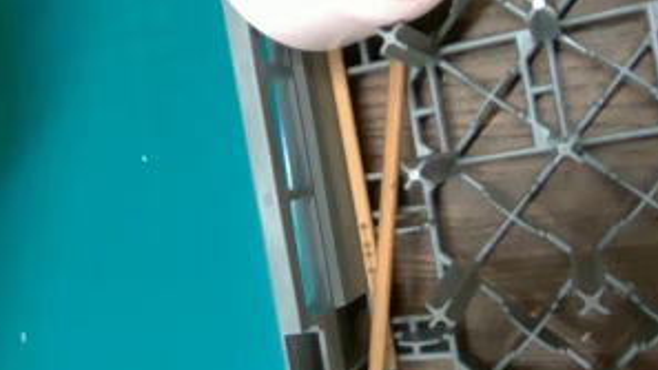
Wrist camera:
Question: is the surface at x=592, y=74 closer than 20 centimetres to the camera
Answer: no

Question: Please verify whether the lens is less than 85 centimetres from the surface at x=118, y=300.
Answer: yes

Question: depth check: the surface at x=266, y=313 vs the surface at x=546, y=54, which is farther
Answer: the surface at x=266, y=313

